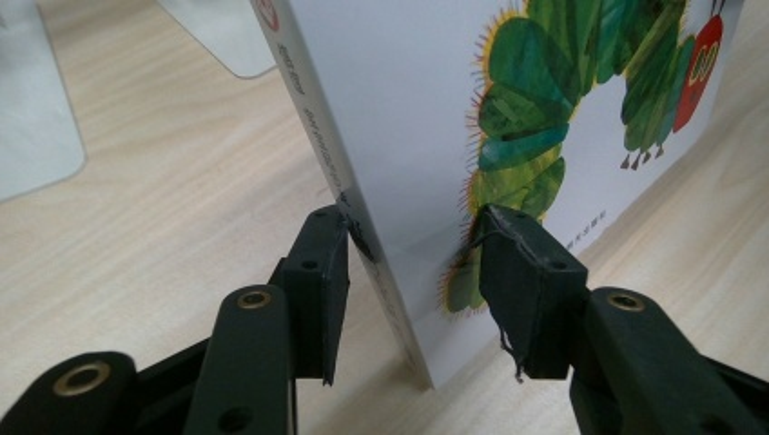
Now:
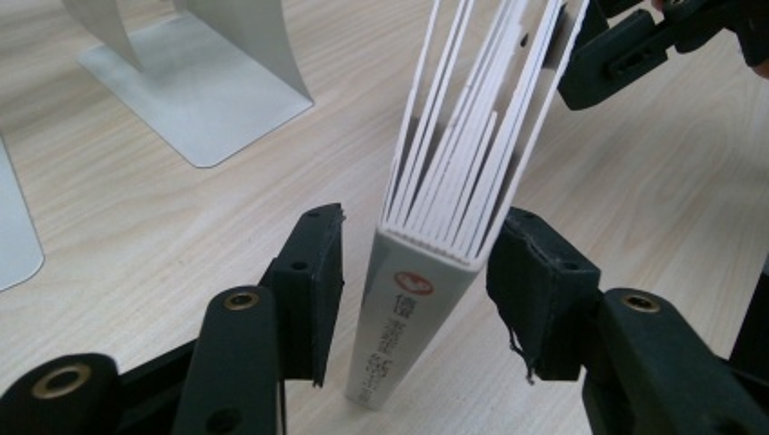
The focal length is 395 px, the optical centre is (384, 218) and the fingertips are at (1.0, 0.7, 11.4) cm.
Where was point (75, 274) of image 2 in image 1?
[115, 174]
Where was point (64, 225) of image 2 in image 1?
[106, 127]
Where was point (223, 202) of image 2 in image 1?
[265, 113]
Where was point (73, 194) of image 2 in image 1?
[116, 98]
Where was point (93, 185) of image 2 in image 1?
[135, 91]
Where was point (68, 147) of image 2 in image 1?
[111, 53]
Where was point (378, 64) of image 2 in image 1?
out of view
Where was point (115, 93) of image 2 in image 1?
[159, 2]
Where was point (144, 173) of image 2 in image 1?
[185, 81]
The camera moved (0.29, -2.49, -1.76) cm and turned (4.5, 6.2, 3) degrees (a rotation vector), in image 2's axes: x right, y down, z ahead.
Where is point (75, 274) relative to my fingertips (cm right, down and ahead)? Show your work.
Same point in image 1: (115, 174)
Lens distortion: small
With the camera's turn undone = (115, 174) rotated by (-4.5, -6.2, -3) degrees = (47, 219)
Parallax in y = 219 − 274 = -55 px
Pixels from centre = 219 − 218 = 1 px
Depth = (focal length × move down − pixels from centre × move ahead) / parallax = (395 × (-2.49) − 1 × (-1.76)) / (-55) = (-983.55 − (-1.76)) / (-55) = -981.79 / (-55) = 17.9 cm
Right of the camera ≈ -14.2 cm
Down from the camera ≈ 2.6 cm
From the fingertips = (right, down, depth) − fingertips = (-14.2, 2.6, 17.9) − (1.0, 0.7, 11.4) = (-15.2, 1.9, 6.5) cm
Between the fingers? no
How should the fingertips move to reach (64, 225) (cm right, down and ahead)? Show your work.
Same point in image 1: (106, 127)
Lens distortion: small
With the camera's turn undone = (106, 127) rotated by (-4.5, -6.2, -3) degrees = (37, 169)
Parallax in y = 169 − 225 = -56 px
Pixels from centre = 169 − 218 = -49 px
Depth = (focal length × move down − pixels from centre × move ahead) / parallax = (395 × (-2.49) − (-49) × (-1.76)) / (-56) = (-983.55 − 86.24) / (-56) = -1069.79 / (-56) = 19.1 cm
Right of the camera ≈ -15.7 cm
Down from the camera ≈ 0.4 cm
From the fingertips = (right, down, depth) − fingertips = (-15.7, 0.4, 19.1) − (1.0, 0.7, 11.4) = (-16.7, -0.3, 7.7) cm
Between the fingers? no
